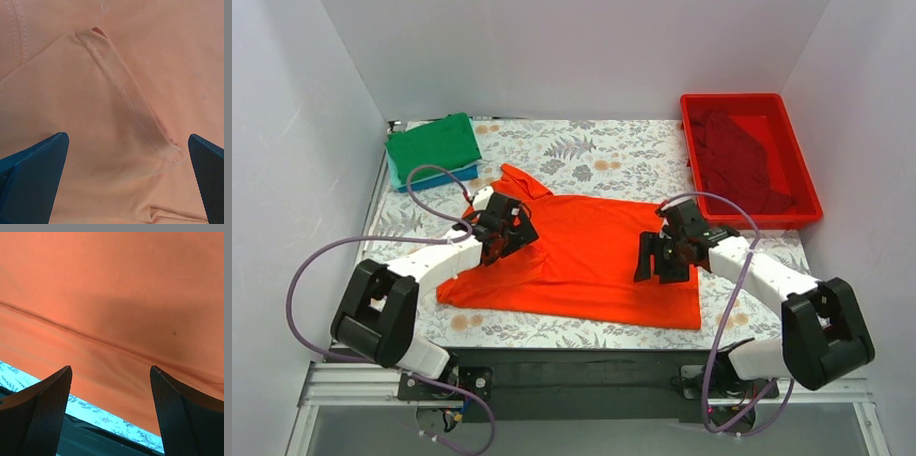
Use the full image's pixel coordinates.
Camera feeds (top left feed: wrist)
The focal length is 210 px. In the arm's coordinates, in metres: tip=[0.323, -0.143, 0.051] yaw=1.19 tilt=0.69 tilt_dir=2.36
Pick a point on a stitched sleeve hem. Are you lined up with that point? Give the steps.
Stitched sleeve hem: pixel (138, 124)
Going straight down, the gripper lands at: (113, 123)
Offset right in the picture ≈ 0.024 m
Offset up in the picture ≈ -0.002 m
Picture right, in the arm's axes = (cos(yaw), sin(yaw)) = (cos(1.19), sin(1.19)) = (0.372, 0.928)
Picture up, in the arm's axes = (-sin(yaw), cos(yaw)) = (-0.928, 0.372)
Move = offset right · picture right + offset up · picture up = 0.024 · (0.372, 0.928) + (-0.002) · (-0.928, 0.372) = (0.011, 0.022) m
Target = tip + move = (0.323, -0.143) + (0.011, 0.022) = (0.334, -0.121) m
Distance to move = √(0.011² + 0.022²) = 0.025 m
Lined up (within 0.02 m)? 0.025 ≥ 0.02, so no
